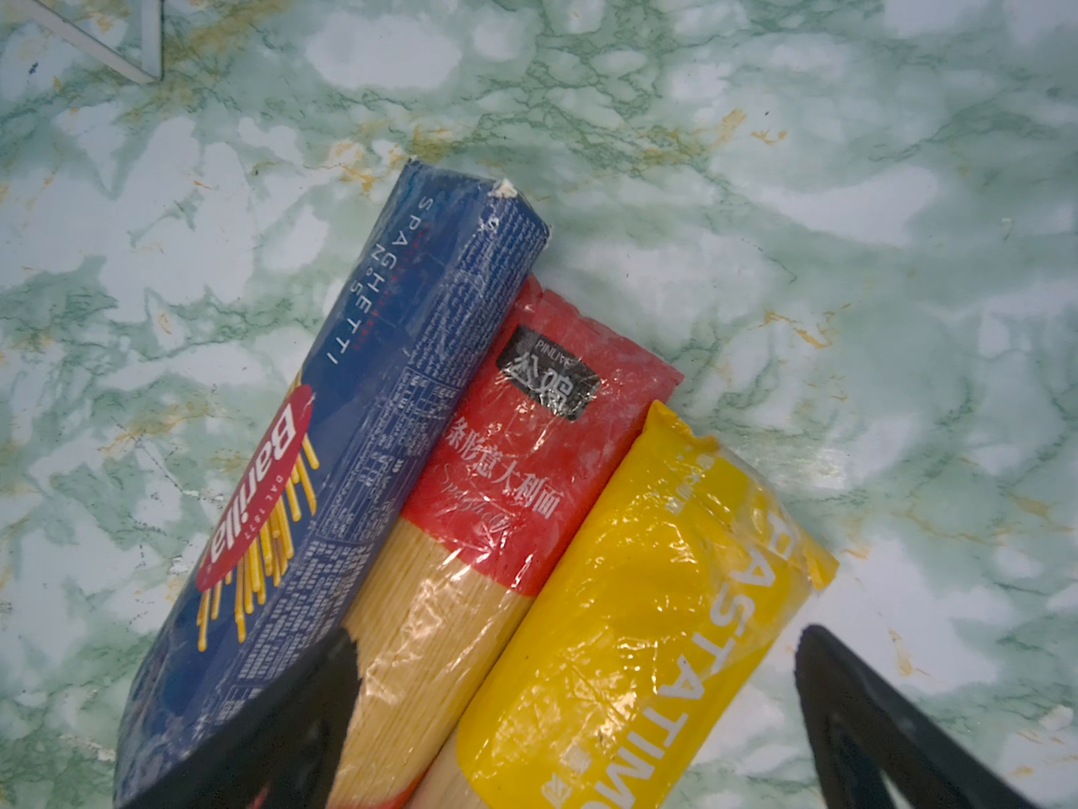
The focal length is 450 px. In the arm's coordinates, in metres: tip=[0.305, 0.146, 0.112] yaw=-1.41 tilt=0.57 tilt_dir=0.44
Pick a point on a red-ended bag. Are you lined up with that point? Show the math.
Red-ended bag: at (521, 449)
Spot straight below the gripper: (604, 554)
Error right in the picture ≈ -0.031 m
Error up in the picture ≈ 0.036 m
Picture right, in the arm's axes = (cos(yaw), sin(yaw)) = (cos(-1.41), sin(-1.41)) = (0.160, -0.987)
Picture up, in the arm's axes = (-sin(yaw), cos(yaw)) = (0.987, 0.160)
Move = error right * picture right + error up * picture up = -0.031 * (0.160, -0.987) + 0.036 * (0.987, 0.160) = (0.031, 0.036) m
Goal = tip + move = (0.305, 0.146) + (0.031, 0.036) = (0.336, 0.182) m
Length of the move = sqrt(0.031^2 + 0.036^2) = 0.048 m
Lined up (within 0.02 m)? 0.048 >= 0.02, so no
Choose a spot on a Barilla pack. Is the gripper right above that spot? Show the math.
Barilla pack: at (325, 477)
Spot straight below the gripper: (604, 554)
Error right in the picture ≈ -0.098 m
Error up in the picture ≈ 0.028 m
Picture right, in the arm's axes = (cos(yaw), sin(yaw)) = (cos(-1.41), sin(-1.41)) = (0.160, -0.987)
Picture up, in the arm's axes = (-sin(yaw), cos(yaw)) = (0.987, 0.160)
Move = error right * picture right + error up * picture up = -0.098 * (0.160, -0.987) + 0.028 * (0.987, 0.160) = (0.012, 0.101) m
Goal = tip + move = (0.305, 0.146) + (0.012, 0.101) = (0.317, 0.247) m
Length of the move = sqrt(0.012^2 + 0.101^2) = 0.102 m
Lined up (within 0.02 m)? 0.102 >= 0.02, so no
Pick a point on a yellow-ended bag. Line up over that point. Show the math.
Yellow-ended bag: at (661, 595)
Spot straight below the gripper: (604, 554)
Error right in the picture ≈ 0.020 m
Error up in the picture ≈ -0.012 m
Picture right, in the arm's axes = (cos(yaw), sin(yaw)) = (cos(-1.41), sin(-1.41)) = (0.160, -0.987)
Picture up, in the arm's axes = (-sin(yaw), cos(yaw)) = (0.987, 0.160)
Move = error right * picture right + error up * picture up = 0.020 * (0.160, -0.987) + (-0.012) * (0.987, 0.160) = (-0.009, -0.022) m
Goal = tip + move = (0.305, 0.146) + (-0.009, -0.022) = (0.296, 0.124) m
Length of the move = sqrt((-0.009)^2 + (-0.022)^2) = 0.024 m
Lined up before moving (within 0.02 m)? 0.024 >= 0.02, so no
